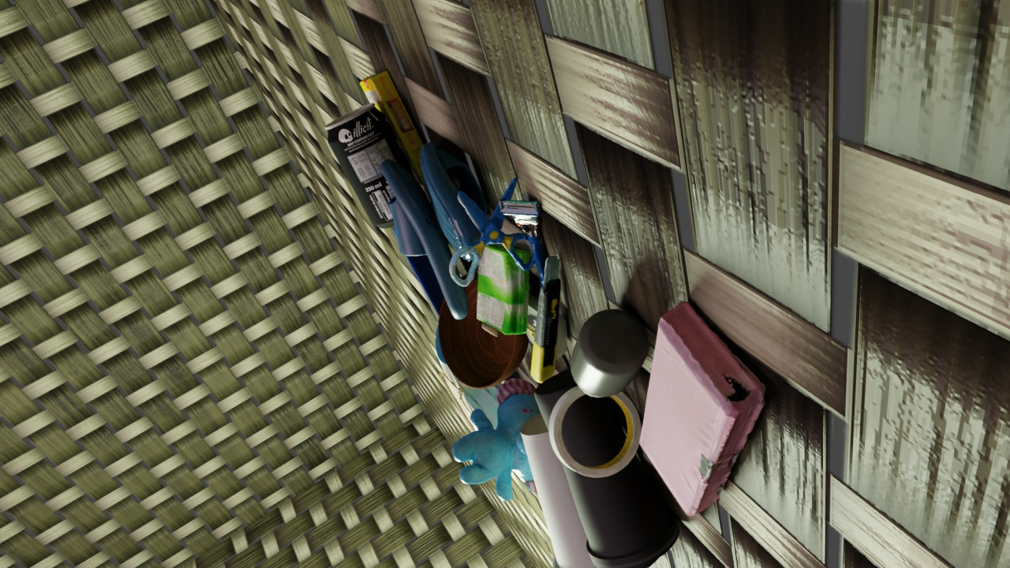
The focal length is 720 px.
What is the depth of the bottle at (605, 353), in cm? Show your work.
Edge pixels: (608, 309), (608, 397)
Real size parallel to the image plane ≈ 7.9 cm
Apparent size = 397 - 309 = 88 px
Depth = focal length * real size / apparent size = 720 * 7.9 / 88 = 64.6 cm
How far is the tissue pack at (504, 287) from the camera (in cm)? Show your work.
Edge pixels: (514, 242), (510, 335)
Real size parallel to the image plane ≈ 10.7 cm
Apparent size = sqrt((514 - 510)^2 + (335 - 242)^2) = 93 px
Depth = focal length * real size / apparent size = 720 * 10.7 / 93 = 82.8 cm
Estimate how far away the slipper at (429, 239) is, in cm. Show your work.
Edge pixels: (385, 160), (455, 318)
Real size parallel to the image plane ≈ 21.0 cm
Apparent size = sqrt((455 - 385)^2 + (318 - 160)^2) = 173 px
Depth = focal length * real size / apparent size = 720 * 21.0 / 173 = 87.4 cm
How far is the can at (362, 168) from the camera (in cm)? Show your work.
Edge pixels: (336, 119), (392, 225)
Real size parallel to the image plane ≈ 15.5 cm
Apparent size = sqrt((392 - 336)^2 + (225 - 119)^2) = 120 px
Depth = focal length * real size / apparent size = 720 * 15.5 / 120 = 93.0 cm
